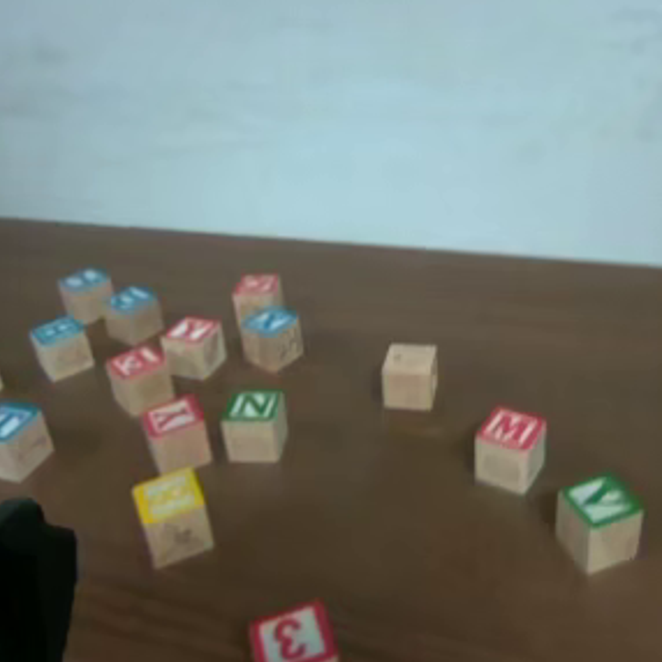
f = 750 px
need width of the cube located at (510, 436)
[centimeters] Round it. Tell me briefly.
Just about 4 centimeters.
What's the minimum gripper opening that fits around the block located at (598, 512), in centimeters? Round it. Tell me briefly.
Approximately 4 centimeters.
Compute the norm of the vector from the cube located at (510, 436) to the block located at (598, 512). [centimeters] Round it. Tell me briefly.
Straight line: 7 centimeters.
